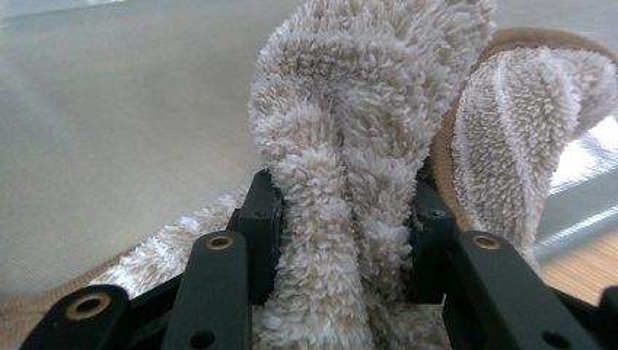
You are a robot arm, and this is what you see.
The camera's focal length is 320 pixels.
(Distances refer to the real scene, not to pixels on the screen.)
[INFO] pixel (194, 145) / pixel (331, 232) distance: 98 mm
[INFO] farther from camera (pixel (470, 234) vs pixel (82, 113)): pixel (82, 113)
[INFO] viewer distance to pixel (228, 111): 163 mm
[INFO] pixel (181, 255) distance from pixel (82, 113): 117 mm
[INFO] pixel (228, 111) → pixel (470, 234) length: 128 mm
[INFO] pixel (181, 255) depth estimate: 92 mm
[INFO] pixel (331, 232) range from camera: 78 mm
